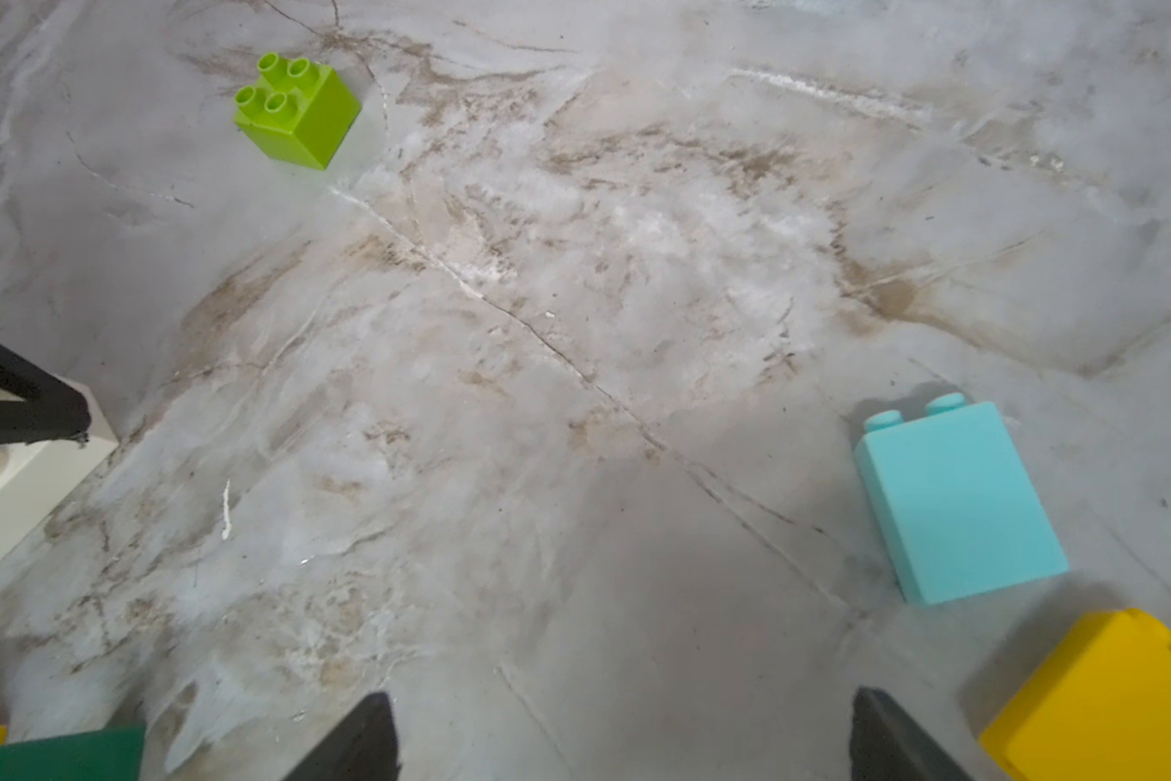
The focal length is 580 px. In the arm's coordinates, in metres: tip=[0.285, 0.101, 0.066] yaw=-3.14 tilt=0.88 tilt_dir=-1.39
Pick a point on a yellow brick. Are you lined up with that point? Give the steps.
Yellow brick: at (1130, 751)
Spot straight below the gripper: (674, 701)
Error right in the picture ≈ 0.091 m
Error up in the picture ≈ -0.005 m
Picture right, in the arm's axes = (cos(yaw), sin(yaw)) = (cos(-3.14), sin(-3.14)) = (-1.000, -0.002)
Picture up, in the arm's axes = (-sin(yaw), cos(yaw)) = (0.002, -1.000)
Move = error right · picture right + error up · picture up = 0.091 · (-1.000, -0.002) + (-0.005) · (0.002, -1.000) = (-0.091, 0.005) m
Target = tip + move = (0.285, 0.101) + (-0.091, 0.005) = (0.194, 0.106) m
Distance to move = √((-0.091)² + 0.005²) = 0.091 m
Lined up (within 0.02 m)? 0.091 ≥ 0.02, so no
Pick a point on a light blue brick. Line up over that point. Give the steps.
Light blue brick: at (962, 502)
Spot straight below the gripper: (674, 701)
Error right in the picture ≈ 0.070 m
Error up in the picture ≈ 0.042 m
Picture right, in the arm's axes = (cos(yaw), sin(yaw)) = (cos(-3.14), sin(-3.14)) = (-1.000, -0.002)
Picture up, in the arm's axes = (-sin(yaw), cos(yaw)) = (0.002, -1.000)
Move = error right · picture right + error up · picture up = 0.070 · (-1.000, -0.002) + 0.042 · (0.002, -1.000) = (-0.070, -0.042) m
Target = tip + move = (0.285, 0.101) + (-0.070, -0.042) = (0.215, 0.059) m
Distance to move = √((-0.070)² + (-0.042)²) = 0.082 m
Lined up before moving (within 0.02 m)? 0.082 ≥ 0.02, so no
